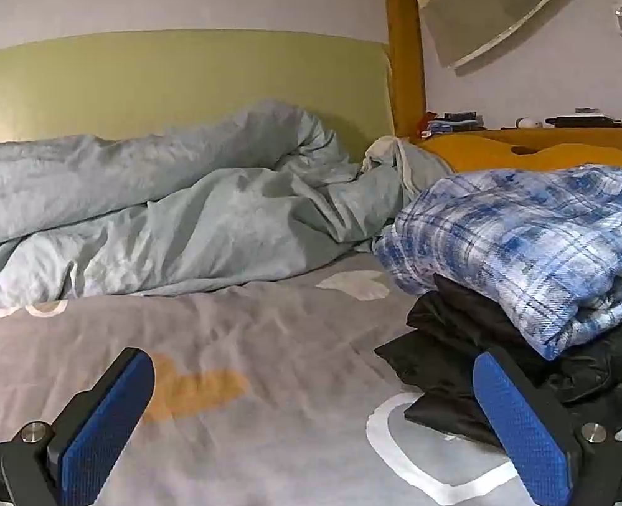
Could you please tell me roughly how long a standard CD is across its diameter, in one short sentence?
A standard CD is about 12 centimetres across.
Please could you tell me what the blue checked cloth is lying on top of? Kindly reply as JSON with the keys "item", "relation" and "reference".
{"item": "blue checked cloth", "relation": "on top of", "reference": "folded black garment"}
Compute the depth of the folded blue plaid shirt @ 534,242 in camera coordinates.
Somewhere near 18.8 cm.
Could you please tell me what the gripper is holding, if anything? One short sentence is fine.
The gripper is not holding anything.
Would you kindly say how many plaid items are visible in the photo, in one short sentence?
There is one plaid item visible.
